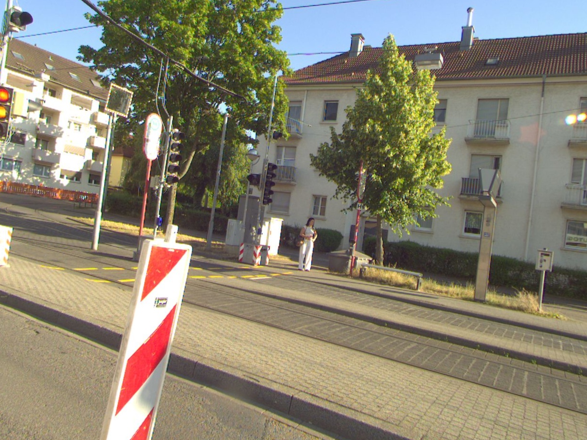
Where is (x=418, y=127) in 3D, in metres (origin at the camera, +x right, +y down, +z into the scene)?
(3.59, -2.56, 13.60)

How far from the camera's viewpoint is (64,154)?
170 ft

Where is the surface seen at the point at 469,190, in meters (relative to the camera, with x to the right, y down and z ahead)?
(9.04, -1.49, 24.56)

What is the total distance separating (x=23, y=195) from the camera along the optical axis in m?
42.1

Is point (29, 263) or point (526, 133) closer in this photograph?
point (29, 263)

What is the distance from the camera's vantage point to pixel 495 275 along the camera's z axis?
67.3ft

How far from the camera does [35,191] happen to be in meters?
42.9

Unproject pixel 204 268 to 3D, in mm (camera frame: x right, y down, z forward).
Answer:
(-2459, 1276, 12845)

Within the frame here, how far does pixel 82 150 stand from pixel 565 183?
48795 millimetres

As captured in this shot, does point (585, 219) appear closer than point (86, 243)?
No

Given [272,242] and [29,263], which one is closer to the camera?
[29,263]

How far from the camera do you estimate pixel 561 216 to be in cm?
2327

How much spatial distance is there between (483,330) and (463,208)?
1668 centimetres

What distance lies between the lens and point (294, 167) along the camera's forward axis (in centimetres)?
3013

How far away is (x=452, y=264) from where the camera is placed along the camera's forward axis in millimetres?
21739

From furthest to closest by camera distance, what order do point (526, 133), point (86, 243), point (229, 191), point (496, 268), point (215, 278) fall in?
point (229, 191) > point (526, 133) > point (496, 268) > point (86, 243) > point (215, 278)

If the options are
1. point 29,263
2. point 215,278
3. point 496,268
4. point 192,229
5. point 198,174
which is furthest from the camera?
point 198,174

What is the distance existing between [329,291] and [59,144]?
48197 millimetres

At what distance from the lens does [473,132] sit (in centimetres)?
2522

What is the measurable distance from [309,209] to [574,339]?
20.1m

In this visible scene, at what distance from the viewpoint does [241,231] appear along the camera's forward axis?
1666 centimetres

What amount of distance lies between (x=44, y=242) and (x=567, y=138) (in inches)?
915

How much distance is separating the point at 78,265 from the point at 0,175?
44242 mm
